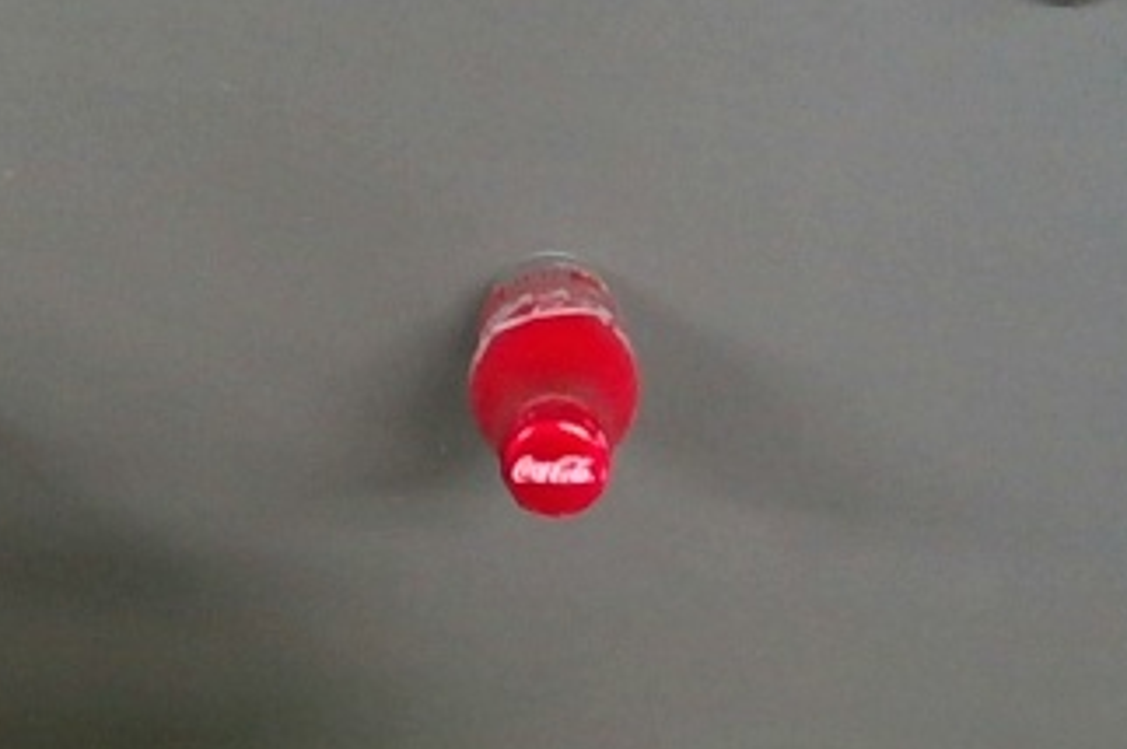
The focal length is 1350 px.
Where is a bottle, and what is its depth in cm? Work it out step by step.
Location: (554, 362)
Edges: (472, 414), (632, 360)
Apparent span = √((632 - 472)² + (414 - 360)²) = 169 px
Actual span ≈ 5.0 cm
Distance = focal length × actual span / apparent span = 1350 × 5.0 / 169 = 39.9 cm
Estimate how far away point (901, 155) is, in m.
0.488
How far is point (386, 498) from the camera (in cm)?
53.5
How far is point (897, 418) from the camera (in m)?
0.523
